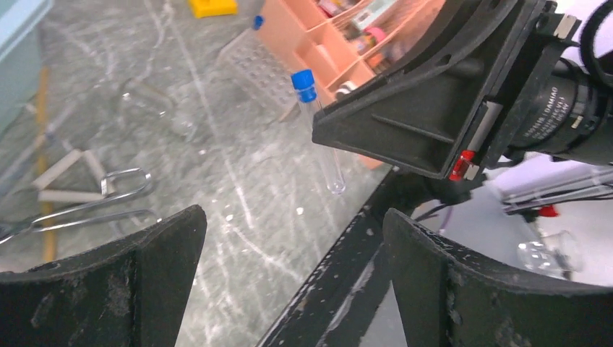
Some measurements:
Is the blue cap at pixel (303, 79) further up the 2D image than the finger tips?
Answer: Yes.
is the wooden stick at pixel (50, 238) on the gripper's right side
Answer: no
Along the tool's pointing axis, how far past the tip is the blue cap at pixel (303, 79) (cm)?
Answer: About 7.3 cm.
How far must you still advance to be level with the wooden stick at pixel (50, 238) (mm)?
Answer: About 59 mm along the axis.
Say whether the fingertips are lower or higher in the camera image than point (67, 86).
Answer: The fingertips are lower in the camera image.
